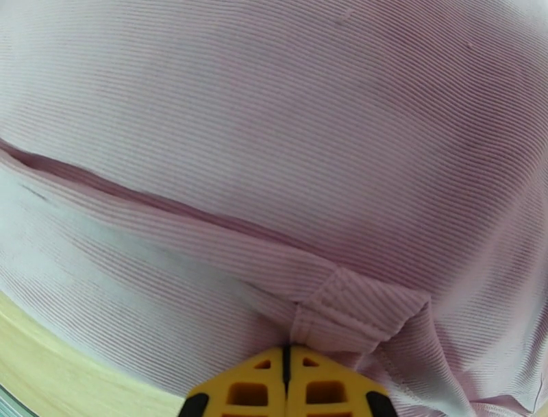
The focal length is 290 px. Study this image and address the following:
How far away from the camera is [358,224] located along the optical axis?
82mm

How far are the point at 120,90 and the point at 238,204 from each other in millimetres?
51

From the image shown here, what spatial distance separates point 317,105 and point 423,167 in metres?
0.038

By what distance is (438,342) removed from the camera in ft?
0.279

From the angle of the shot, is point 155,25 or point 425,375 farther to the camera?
point 425,375

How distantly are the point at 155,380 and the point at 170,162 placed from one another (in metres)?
0.078

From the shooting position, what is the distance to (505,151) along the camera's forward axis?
8.0 centimetres

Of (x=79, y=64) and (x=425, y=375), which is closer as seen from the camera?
(x=79, y=64)

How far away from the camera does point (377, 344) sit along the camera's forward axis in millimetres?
84

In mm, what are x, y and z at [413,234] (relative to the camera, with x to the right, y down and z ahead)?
(41, 6, 84)

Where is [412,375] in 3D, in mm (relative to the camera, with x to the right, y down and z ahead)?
(50, 62, 90)

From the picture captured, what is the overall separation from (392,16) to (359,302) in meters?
0.091

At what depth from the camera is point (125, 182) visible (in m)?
0.075

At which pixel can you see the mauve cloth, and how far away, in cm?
(274,138), 7.6 cm

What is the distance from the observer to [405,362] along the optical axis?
8.9 centimetres

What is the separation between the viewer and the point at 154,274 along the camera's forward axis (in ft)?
0.262

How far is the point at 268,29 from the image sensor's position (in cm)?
6.9
